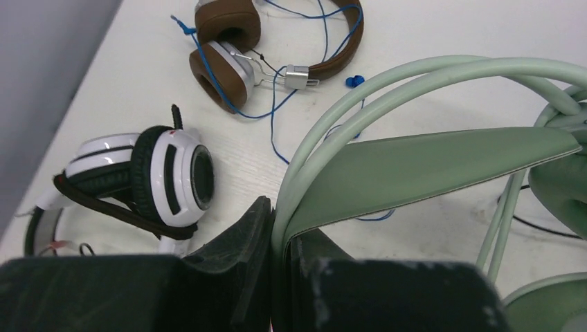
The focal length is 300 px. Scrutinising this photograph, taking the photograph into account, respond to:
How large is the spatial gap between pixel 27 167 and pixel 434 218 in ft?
1.66

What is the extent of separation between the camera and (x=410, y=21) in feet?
1.28

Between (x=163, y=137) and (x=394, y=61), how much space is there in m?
0.29

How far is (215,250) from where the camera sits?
82mm

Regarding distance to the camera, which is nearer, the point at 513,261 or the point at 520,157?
the point at 520,157

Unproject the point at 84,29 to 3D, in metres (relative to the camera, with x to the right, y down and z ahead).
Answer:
(-0.275, -0.186, 0.392)

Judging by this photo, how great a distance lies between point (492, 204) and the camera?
0.35 meters

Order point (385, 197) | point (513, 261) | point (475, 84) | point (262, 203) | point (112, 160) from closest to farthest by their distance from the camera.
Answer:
point (385, 197)
point (262, 203)
point (112, 160)
point (513, 261)
point (475, 84)

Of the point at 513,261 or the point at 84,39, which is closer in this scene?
the point at 513,261

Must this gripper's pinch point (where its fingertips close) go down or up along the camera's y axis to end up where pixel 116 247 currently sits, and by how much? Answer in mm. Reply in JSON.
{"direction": "down", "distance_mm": 74}

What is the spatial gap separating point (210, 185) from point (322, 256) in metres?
0.26

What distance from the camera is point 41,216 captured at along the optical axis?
29.9 cm

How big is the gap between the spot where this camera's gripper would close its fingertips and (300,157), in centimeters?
4.3

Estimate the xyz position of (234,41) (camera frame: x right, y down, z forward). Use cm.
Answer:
(-6.7, -15.0, 35.0)

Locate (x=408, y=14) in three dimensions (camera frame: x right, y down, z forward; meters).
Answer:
(0.155, -0.206, 0.392)

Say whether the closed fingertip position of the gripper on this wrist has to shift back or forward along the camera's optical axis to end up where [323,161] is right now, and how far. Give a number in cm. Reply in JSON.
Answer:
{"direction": "back", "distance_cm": 4.7}

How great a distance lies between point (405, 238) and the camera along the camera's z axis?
13.57 inches

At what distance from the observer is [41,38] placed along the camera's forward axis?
13.70 inches

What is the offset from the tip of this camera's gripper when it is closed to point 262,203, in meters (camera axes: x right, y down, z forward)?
(-0.008, -0.002, -0.018)

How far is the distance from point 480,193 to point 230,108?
31.2 cm

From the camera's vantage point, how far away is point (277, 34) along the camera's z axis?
38.8cm

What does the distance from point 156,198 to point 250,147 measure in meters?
0.14

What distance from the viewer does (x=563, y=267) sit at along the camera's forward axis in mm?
337

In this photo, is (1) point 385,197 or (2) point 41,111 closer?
(1) point 385,197

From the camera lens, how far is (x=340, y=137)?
10.2cm

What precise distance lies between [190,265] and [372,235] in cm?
33.1

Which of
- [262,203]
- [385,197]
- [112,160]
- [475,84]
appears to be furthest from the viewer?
[475,84]
